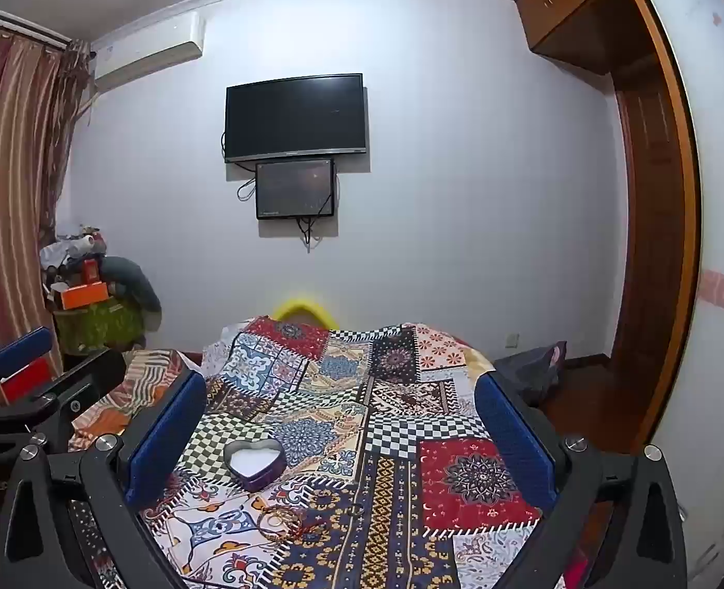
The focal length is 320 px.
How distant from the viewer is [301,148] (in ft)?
4.696

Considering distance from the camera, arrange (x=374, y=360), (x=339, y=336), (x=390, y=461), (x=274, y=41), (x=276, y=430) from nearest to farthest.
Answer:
(x=390, y=461)
(x=276, y=430)
(x=374, y=360)
(x=339, y=336)
(x=274, y=41)

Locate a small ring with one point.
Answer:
[356, 509]

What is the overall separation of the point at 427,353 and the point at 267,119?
132.7 centimetres

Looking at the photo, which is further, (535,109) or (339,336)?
(535,109)

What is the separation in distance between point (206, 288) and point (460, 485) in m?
1.660

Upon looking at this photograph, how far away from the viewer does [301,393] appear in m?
0.751

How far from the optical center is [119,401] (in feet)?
2.780

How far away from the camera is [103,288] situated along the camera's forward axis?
1261 millimetres

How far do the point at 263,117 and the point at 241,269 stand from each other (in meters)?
0.817

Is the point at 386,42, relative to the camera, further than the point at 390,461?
Yes

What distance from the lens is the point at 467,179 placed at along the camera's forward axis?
154.3cm

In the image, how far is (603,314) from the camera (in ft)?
5.705

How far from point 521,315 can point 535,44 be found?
5.450 feet

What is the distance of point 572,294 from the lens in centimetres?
170.2

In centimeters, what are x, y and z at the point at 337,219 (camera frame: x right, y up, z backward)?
(-12.4, 37.5, -158.8)

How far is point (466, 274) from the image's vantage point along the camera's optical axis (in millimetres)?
1664

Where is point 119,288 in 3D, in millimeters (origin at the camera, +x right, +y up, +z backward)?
(-1318, 23, -1387)
